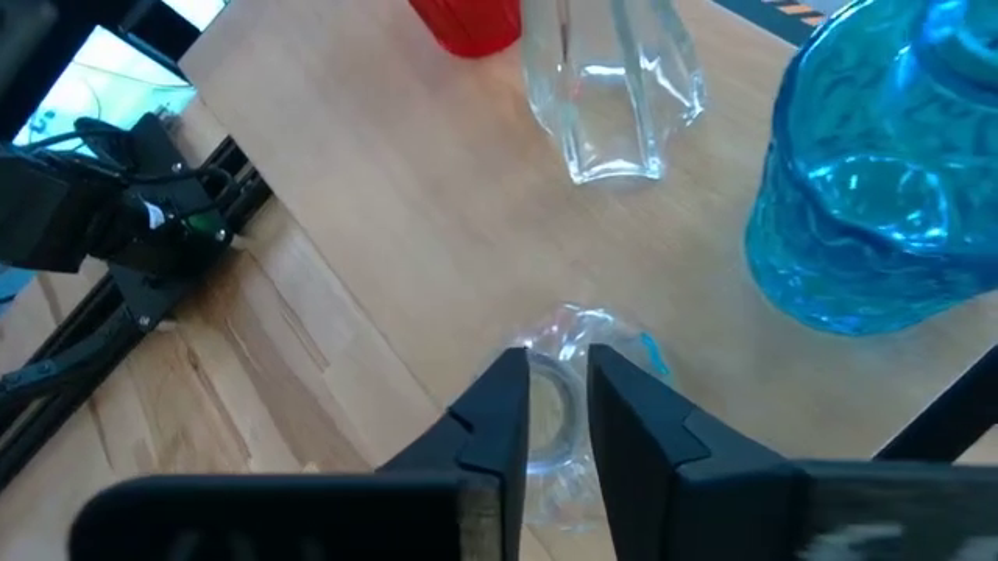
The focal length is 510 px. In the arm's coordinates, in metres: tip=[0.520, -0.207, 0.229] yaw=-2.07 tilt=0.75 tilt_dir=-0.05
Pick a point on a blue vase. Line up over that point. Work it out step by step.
Blue vase: pixel (870, 236)
Spot straight below the gripper: (623, 396)
Offset right in the image ≈ 0.062 m
Offset up in the image ≈ 0.022 m
Image right, in the arm's axes = (cos(yaw), sin(yaw)) = (cos(-2.07), sin(-2.07)) = (-0.479, -0.878)
Image up, in the arm's axes = (-sin(yaw), cos(yaw)) = (0.878, -0.479)
Move = offset right × image right + offset up × image up = 0.062 × (-0.479, -0.878) + 0.022 × (0.878, -0.479) = (-0.010, -0.065) m
Goal = tip + move = (0.520, -0.207) + (-0.010, -0.065) = (0.510, -0.272) m
Distance to move = √((-0.010)² + (-0.065)²) = 0.066 m
Lined up to begin with (within 0.02 m)? 0.066 ≥ 0.02, so no
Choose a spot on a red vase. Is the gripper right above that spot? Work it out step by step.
Red vase: pixel (473, 25)
Spot straight below the gripper: (623, 396)
Offset right in the image ≈ -0.050 m
Offset up in the image ≈ 0.157 m
Image right, in the arm's axes = (cos(yaw), sin(yaw)) = (cos(-2.07), sin(-2.07)) = (-0.479, -0.878)
Image up, in the arm's axes = (-sin(yaw), cos(yaw)) = (0.878, -0.479)
Move = offset right × image right + offset up × image up = -0.050 × (-0.479, -0.878) + 0.157 × (0.878, -0.479) = (0.162, -0.031) m
Goal = tip + move = (0.520, -0.207) + (0.162, -0.031) = (0.682, -0.238) m
Distance to move = √(0.162² + (-0.031)²) = 0.165 m
Lined up (within 0.02 m)? 0.165 ≥ 0.02, so no
